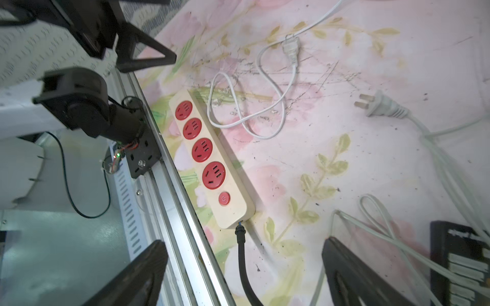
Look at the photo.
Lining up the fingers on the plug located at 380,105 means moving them 158 mm to the right and 42 mm up.
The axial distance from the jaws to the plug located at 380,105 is 137 mm.
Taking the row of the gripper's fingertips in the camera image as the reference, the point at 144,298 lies below it.
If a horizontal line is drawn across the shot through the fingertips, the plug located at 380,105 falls above it.
